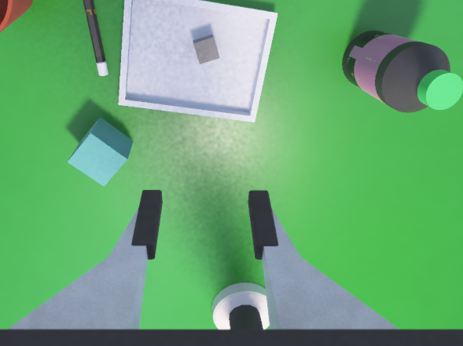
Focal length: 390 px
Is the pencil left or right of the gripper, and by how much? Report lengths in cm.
left 11.4
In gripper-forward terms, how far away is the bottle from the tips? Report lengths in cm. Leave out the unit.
20.6
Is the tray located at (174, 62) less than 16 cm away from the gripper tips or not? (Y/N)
N
